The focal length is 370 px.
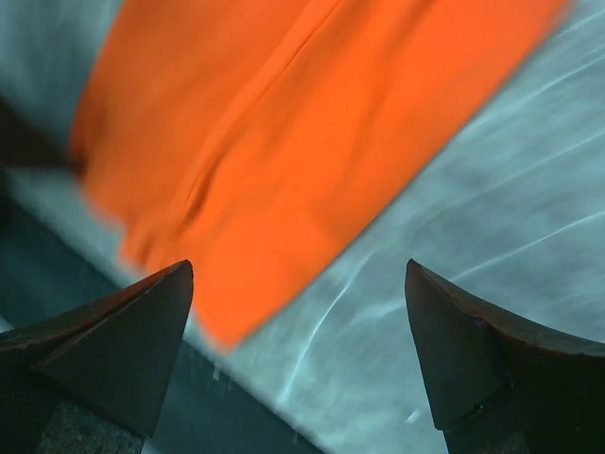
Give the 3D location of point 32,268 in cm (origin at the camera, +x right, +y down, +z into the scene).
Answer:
(-23.1, 3.6, 30.6)

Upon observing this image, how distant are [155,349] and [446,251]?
168 millimetres

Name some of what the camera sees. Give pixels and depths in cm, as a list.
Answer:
- orange cloth (284, 141): 22.6 cm

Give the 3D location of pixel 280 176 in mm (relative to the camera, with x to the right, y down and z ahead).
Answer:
(-19, -30, 232)

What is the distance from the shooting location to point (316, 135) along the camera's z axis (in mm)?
220

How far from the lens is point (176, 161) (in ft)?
0.816

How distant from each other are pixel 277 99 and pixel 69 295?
0.783ft

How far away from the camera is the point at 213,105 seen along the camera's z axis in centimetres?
23.3

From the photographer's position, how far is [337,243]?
235 mm

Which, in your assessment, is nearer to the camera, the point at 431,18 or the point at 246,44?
the point at 431,18

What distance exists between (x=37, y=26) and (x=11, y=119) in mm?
79

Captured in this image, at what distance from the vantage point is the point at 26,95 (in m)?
0.270

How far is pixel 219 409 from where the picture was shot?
11.67 inches

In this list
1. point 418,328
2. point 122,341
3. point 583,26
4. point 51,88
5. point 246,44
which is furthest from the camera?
point 51,88

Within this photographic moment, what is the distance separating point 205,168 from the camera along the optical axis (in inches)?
9.61

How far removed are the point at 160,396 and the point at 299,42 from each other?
188 mm

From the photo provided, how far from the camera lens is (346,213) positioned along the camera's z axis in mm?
227

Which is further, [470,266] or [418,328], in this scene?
[470,266]
